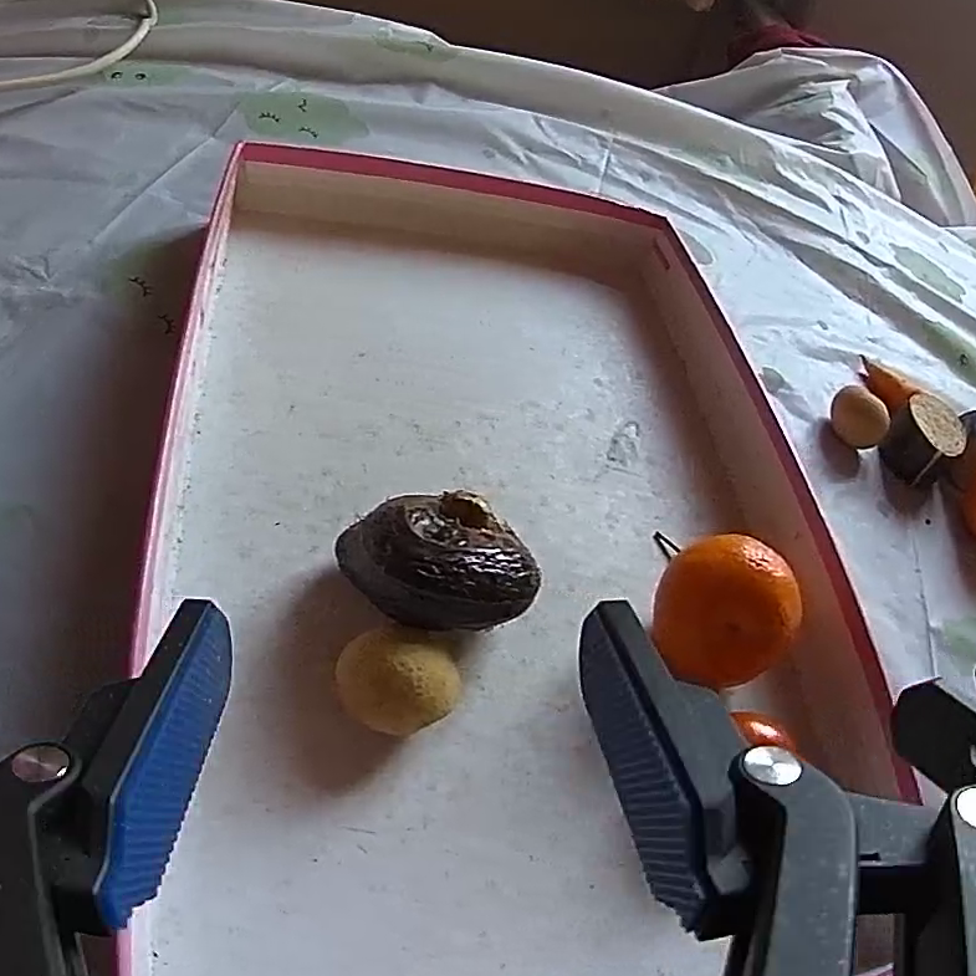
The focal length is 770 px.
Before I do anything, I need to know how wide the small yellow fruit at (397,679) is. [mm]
27 mm
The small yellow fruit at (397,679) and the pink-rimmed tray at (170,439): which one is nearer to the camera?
the small yellow fruit
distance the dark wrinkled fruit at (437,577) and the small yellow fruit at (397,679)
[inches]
0.9 in
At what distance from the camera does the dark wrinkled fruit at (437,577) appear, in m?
0.165 m
